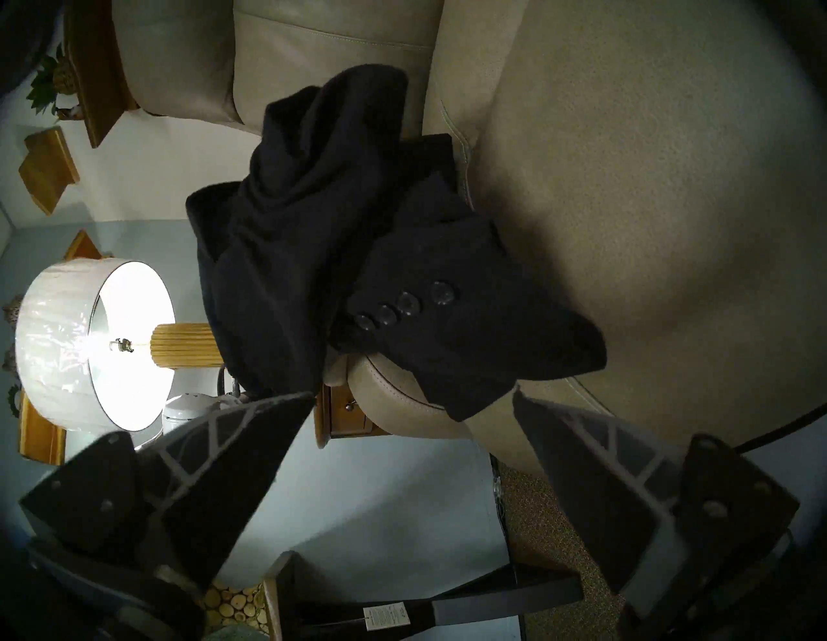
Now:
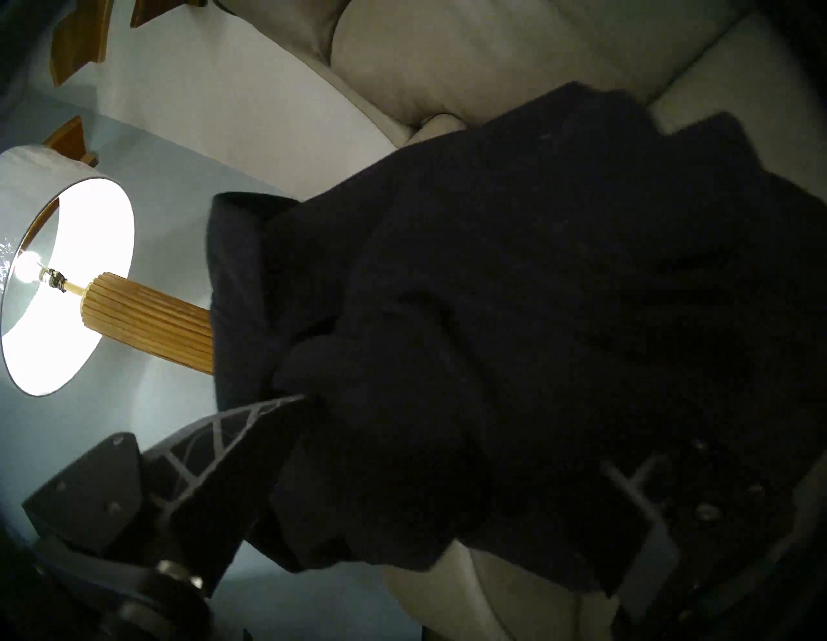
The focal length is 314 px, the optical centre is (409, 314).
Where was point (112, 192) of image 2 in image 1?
[140, 269]
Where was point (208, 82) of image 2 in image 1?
[173, 162]
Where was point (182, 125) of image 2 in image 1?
[168, 203]
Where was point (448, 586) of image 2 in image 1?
[361, 371]
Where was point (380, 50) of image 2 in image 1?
[264, 104]
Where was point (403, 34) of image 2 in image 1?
[270, 90]
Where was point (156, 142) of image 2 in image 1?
[154, 225]
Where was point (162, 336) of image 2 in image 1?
[213, 349]
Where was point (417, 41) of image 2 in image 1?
[279, 91]
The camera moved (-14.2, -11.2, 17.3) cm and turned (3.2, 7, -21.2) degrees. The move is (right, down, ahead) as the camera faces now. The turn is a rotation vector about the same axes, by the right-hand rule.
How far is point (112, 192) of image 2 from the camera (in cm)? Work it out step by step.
Same point in image 1: (140, 269)
Lens distortion: too large to triangulate
Estimated depth ≈ 52.9 cm
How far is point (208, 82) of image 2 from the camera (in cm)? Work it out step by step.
Same point in image 1: (173, 162)
Lens distortion: too large to triangulate
Estimated depth ≈ 90.1 cm
